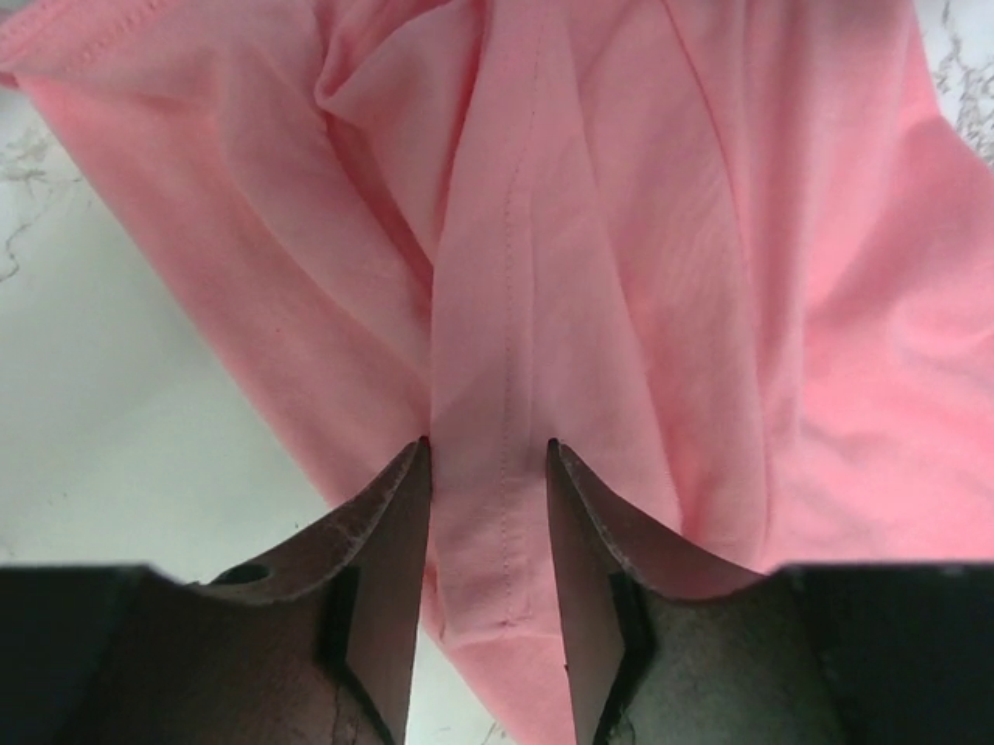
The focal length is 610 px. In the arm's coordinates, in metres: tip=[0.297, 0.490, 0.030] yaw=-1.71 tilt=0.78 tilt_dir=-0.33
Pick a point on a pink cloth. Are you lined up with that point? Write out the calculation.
Pink cloth: pixel (674, 236)
Going straight down, the gripper lands at: (486, 458)
Error right in the picture ~ 0.048 m
Error up in the picture ~ 0.054 m
Picture right, in the arm's axes = (cos(yaw), sin(yaw)) = (cos(-1.71), sin(-1.71)) = (-0.139, -0.990)
Picture up, in the arm's axes = (-sin(yaw), cos(yaw)) = (0.990, -0.139)
Move = error right * picture right + error up * picture up = 0.048 * (-0.139, -0.990) + 0.054 * (0.990, -0.139) = (0.047, -0.055) m
Goal = tip + move = (0.297, 0.490) + (0.047, -0.055) = (0.344, 0.435) m
Distance to move = sqrt(0.047**2 + (-0.055)**2) = 0.072 m
Lined up (within 0.02 m)? 0.072 >= 0.02, so no
